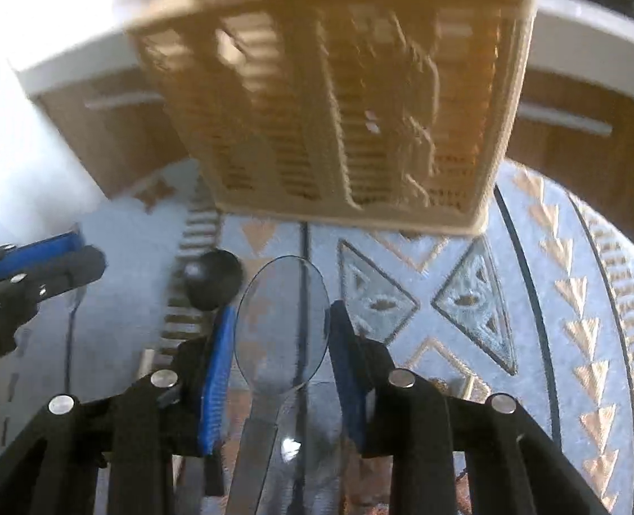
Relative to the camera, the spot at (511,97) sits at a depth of 5.2 inches.
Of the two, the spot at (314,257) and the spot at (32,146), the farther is the spot at (32,146).
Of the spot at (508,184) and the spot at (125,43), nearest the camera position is the spot at (508,184).
